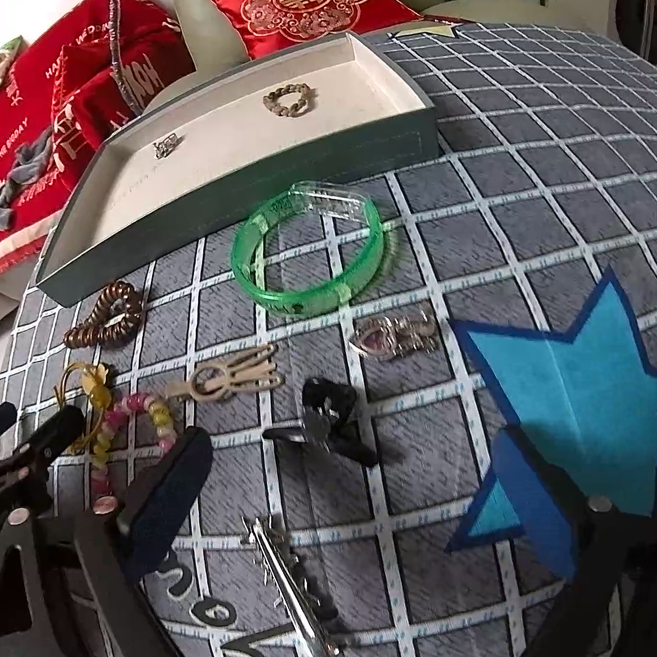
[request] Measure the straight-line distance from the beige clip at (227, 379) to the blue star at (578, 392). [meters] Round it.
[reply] 0.14 meters
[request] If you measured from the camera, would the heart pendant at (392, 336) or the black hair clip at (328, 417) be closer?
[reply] the black hair clip
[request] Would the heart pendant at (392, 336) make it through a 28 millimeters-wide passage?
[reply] yes
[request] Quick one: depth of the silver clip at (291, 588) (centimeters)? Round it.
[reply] 10 centimeters
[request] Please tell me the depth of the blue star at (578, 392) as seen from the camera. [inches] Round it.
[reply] 4 inches
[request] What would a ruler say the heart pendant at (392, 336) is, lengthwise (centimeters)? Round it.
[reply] 3 centimeters
